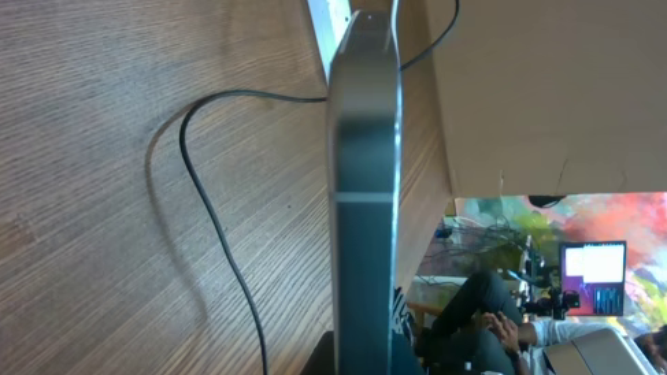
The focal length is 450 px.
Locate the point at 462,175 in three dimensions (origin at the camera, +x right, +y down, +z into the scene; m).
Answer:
(0.281, -0.025, 0.949)

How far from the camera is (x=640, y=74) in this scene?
69.3 cm

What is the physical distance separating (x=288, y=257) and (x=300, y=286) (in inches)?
1.54

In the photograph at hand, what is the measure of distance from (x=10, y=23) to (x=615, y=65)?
79.4 cm

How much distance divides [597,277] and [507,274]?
0.577 meters

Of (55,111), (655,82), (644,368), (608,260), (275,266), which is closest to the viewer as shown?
(644,368)

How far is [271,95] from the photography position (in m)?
0.418

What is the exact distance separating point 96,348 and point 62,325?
27 mm

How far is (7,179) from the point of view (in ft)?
0.770

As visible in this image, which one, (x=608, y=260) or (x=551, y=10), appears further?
(x=608, y=260)

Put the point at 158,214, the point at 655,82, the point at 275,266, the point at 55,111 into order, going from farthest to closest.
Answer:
the point at 655,82, the point at 275,266, the point at 158,214, the point at 55,111

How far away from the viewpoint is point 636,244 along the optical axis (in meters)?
2.200

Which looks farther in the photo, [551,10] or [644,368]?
[551,10]

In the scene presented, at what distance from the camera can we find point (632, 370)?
11.6 cm

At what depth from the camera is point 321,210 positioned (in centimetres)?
49.3

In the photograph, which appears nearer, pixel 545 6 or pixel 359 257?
pixel 359 257

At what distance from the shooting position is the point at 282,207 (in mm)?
433

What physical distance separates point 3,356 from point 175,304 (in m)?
0.106

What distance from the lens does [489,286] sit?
5.977ft

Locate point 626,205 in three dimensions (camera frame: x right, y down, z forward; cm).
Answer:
(149.8, 9.4, 214.8)

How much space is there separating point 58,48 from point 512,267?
2.366 m

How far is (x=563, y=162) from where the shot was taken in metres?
0.821

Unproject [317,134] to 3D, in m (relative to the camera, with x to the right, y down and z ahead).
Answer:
(-0.017, -0.057, 0.486)
